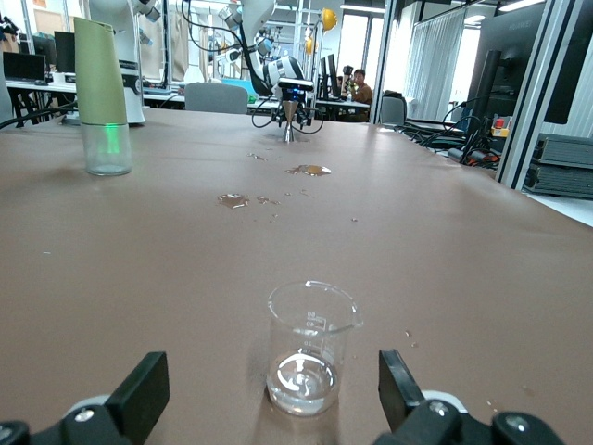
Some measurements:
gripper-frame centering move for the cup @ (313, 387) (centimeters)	right: 2 / down: 4
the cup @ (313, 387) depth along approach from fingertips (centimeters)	4
